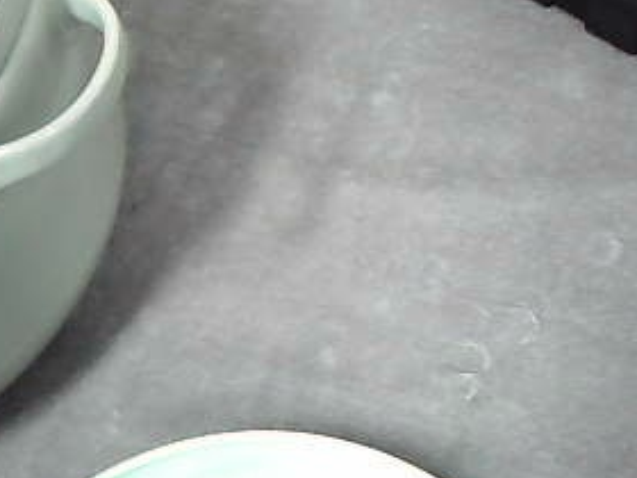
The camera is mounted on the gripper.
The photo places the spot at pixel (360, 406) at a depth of 35.1 cm.
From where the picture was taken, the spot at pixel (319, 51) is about 44.5 cm away.
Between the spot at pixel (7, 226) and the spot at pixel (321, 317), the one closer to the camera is the spot at pixel (7, 226).
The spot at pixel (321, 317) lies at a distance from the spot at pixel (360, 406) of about 3.8 cm.
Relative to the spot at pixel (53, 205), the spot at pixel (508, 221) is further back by 6.7 cm.
